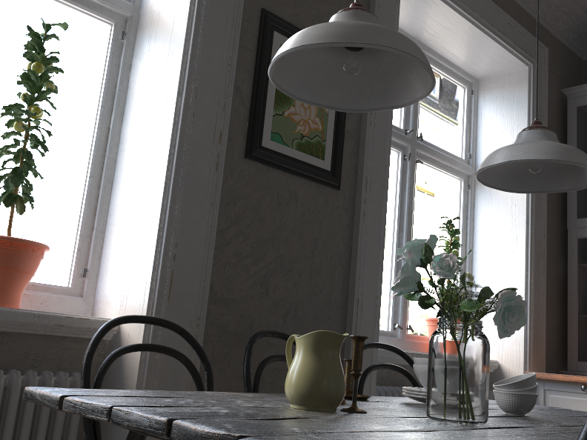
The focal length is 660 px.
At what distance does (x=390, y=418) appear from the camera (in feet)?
4.53

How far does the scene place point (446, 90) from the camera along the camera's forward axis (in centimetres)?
1073

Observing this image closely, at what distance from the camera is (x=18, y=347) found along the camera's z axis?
6.76 ft

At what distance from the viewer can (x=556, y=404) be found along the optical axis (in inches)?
141

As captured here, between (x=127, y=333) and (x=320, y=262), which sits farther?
(x=320, y=262)

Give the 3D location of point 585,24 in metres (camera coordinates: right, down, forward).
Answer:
(2.07, -1.38, 4.56)

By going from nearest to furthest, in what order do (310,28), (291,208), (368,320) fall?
(310,28)
(291,208)
(368,320)

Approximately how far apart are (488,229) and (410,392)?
2.43 meters

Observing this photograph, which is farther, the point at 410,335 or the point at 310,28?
the point at 410,335

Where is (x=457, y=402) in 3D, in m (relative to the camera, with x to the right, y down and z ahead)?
(0.34, 0.38, 1.37)

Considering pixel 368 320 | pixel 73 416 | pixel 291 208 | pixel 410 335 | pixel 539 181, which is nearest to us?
pixel 73 416

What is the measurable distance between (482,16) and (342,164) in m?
1.57

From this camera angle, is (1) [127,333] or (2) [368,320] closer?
(1) [127,333]

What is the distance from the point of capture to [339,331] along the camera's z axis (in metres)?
2.74

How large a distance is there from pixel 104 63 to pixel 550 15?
3181mm

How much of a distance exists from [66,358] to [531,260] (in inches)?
110

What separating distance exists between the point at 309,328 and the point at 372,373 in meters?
0.40

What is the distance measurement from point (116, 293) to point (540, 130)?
59.4 inches

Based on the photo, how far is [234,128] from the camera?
8.01 feet

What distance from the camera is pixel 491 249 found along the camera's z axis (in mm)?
4083

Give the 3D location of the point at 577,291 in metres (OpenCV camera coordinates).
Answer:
(1.79, 0.45, 4.08)

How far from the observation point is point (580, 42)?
471 cm

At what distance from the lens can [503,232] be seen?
159 inches
